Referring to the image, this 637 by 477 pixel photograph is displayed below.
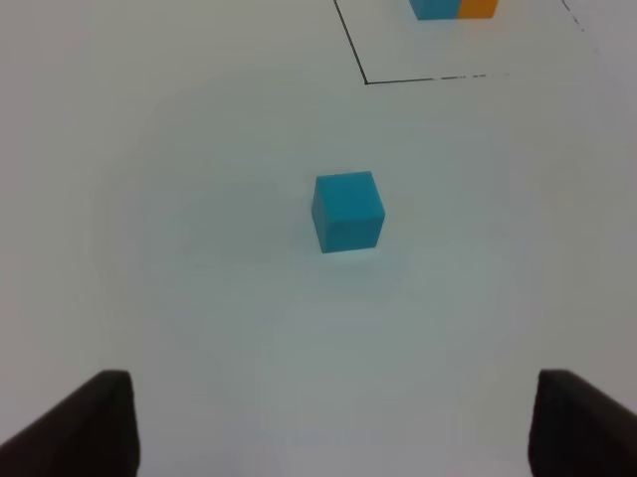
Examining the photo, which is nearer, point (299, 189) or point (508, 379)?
point (508, 379)

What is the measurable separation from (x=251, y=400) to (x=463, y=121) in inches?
11.25

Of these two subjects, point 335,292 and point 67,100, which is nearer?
point 335,292

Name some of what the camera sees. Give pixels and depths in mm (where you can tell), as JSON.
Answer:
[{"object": "blue cube", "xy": [347, 211], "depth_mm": 366}, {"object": "template", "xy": [453, 9]}]

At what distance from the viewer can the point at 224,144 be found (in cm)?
43.9

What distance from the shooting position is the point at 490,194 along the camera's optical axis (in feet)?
1.452

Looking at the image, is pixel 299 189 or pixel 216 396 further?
pixel 299 189

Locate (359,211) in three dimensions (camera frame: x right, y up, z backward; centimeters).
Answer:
(2.2, 1.9, -36.7)

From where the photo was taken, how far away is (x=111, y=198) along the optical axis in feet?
1.303

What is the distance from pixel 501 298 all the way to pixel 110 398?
0.317m

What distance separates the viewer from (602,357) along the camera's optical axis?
0.373 m

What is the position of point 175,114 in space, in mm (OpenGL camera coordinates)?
(-110, 95, -452)

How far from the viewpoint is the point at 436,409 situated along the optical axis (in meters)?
0.338

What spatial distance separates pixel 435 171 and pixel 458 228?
5.3 cm

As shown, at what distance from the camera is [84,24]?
0.501 m

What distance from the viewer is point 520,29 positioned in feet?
1.869

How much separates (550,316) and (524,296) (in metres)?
0.020

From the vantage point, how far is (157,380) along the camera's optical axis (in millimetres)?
328
